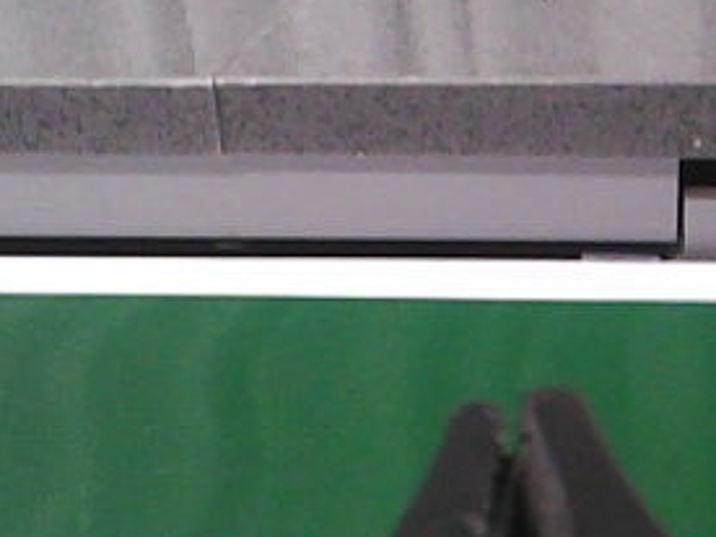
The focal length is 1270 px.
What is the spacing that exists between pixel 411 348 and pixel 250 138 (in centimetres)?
22.9

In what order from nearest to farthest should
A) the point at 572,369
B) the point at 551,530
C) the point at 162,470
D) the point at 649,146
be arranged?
the point at 551,530 < the point at 162,470 < the point at 572,369 < the point at 649,146

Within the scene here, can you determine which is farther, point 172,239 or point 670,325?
point 172,239

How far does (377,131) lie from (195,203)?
107mm

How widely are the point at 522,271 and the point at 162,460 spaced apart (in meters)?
0.277

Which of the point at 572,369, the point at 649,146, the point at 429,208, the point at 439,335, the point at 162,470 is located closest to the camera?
the point at 162,470

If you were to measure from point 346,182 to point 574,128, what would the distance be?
11.8 centimetres

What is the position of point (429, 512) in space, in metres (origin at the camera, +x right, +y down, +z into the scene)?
(0.005, 0.017, 0.093)

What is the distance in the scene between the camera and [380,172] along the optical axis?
0.620 meters

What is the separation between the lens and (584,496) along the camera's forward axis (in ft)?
0.307

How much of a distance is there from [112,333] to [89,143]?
213mm

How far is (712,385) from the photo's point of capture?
1.242ft

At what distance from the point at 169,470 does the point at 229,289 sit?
263 mm

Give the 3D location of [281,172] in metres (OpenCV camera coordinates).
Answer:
(-0.037, -0.047, 0.630)

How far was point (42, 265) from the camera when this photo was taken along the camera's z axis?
0.663m

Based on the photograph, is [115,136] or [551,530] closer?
[551,530]

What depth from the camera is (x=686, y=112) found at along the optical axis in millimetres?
562

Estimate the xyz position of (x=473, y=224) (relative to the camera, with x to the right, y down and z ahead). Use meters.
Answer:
(0.056, -0.021, 0.623)

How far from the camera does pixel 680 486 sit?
0.337 m

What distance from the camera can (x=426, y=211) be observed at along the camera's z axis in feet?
2.050

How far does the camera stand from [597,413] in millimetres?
370

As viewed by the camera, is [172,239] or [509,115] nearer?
[509,115]

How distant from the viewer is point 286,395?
39.6cm
